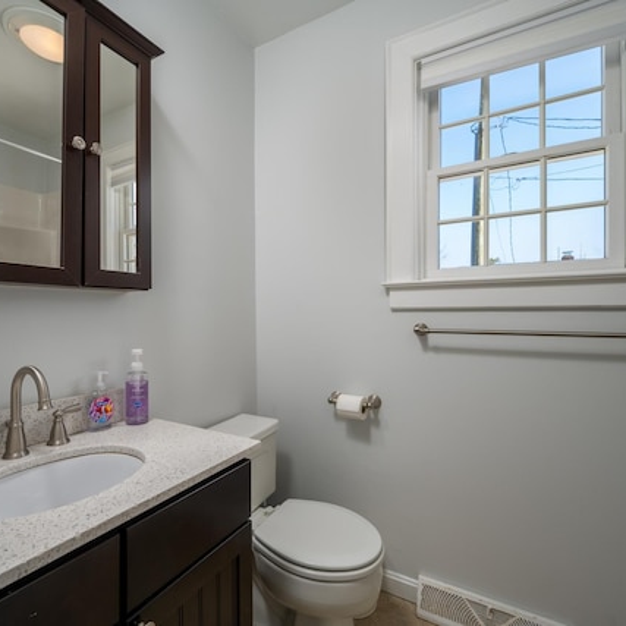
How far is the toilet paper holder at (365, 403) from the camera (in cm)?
154.3
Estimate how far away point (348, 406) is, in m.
1.54
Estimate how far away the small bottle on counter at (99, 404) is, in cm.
109.5
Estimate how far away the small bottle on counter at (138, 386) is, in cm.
116.2
